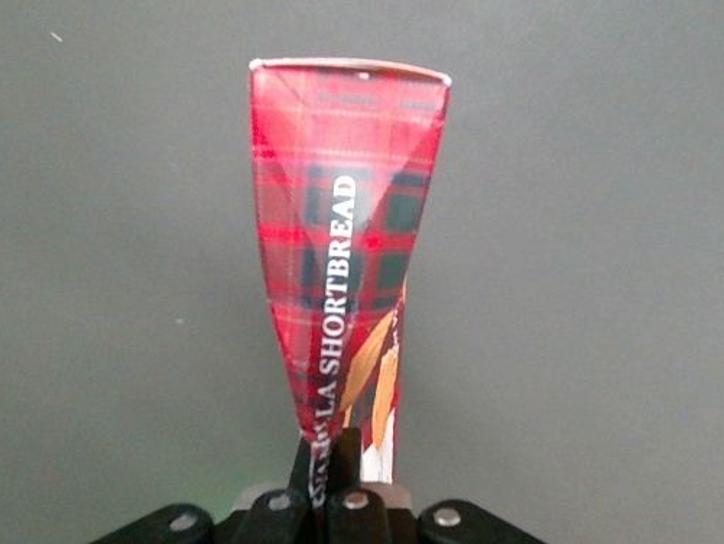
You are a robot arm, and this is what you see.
Out of the red tartan cookie box near (343, 229) and the surface at (211, 317), which one is the farther away?

surface at (211, 317)

distance camera the surface at (574, 359)
Answer in inches. Number only.

18.1

If I'm looking through this camera, how far away is the surface at (708, 457), in inches? Number only.

18.5

what depth is the surface at (257, 22) at
Answer in inches. Number only.

16.2

How far from the camera would you say the surface at (460, 204) is, in inches? Number only.

17.1

What is the distance between the camera and the surface at (200, 102), in inches? Number only.

16.9

What's the z-distance of the surface at (697, 31) from the camera, in inches? Number only.

15.3

